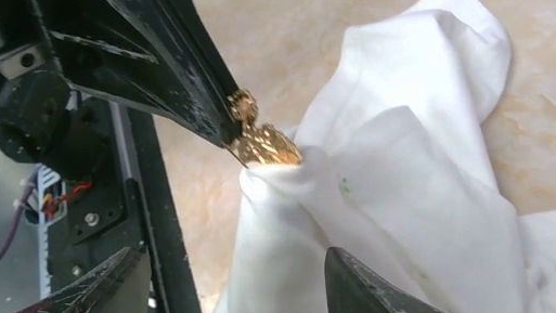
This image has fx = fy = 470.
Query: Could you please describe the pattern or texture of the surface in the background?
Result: It is a pale beige surface with a faint, mottled, marble-like pattern.
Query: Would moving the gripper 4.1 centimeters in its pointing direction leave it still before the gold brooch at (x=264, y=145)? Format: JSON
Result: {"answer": false}
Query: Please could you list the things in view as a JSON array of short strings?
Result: ["black robotic arm", "black gripper fingers", "gold-coloured ornament", "white cloth", "wires", "beige mottled surface"]
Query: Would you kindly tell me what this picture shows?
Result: A black robotic gripper is beside a small, shiny gold-coloured ornament resting against a bunched white cloth on a pale beige surface.
